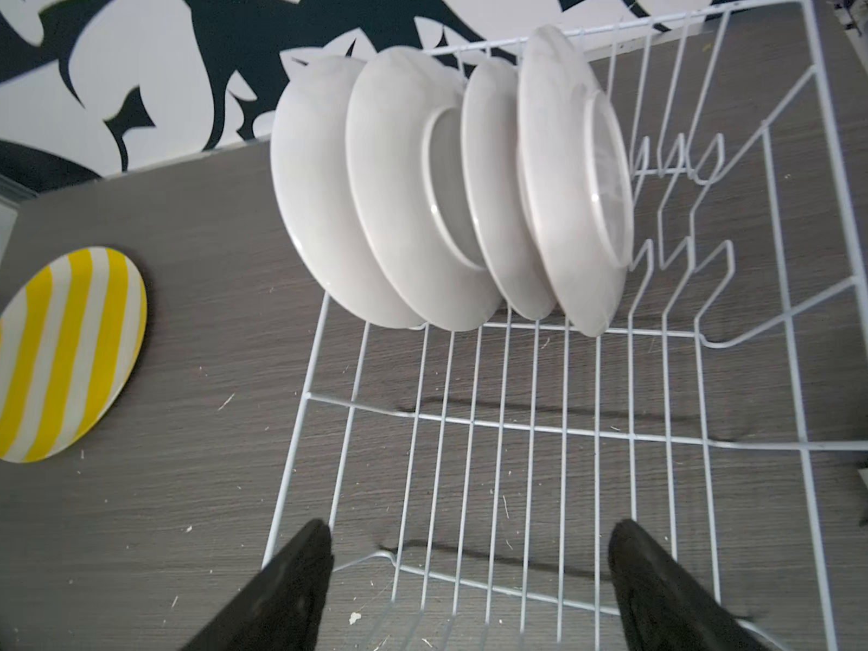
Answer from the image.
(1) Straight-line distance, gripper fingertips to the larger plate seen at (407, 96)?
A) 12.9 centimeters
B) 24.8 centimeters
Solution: B
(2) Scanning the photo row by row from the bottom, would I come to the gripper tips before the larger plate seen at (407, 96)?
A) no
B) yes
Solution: B
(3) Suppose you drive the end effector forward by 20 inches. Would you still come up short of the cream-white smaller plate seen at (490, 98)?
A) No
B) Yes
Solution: A
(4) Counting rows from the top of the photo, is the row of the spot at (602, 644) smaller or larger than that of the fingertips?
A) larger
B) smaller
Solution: A
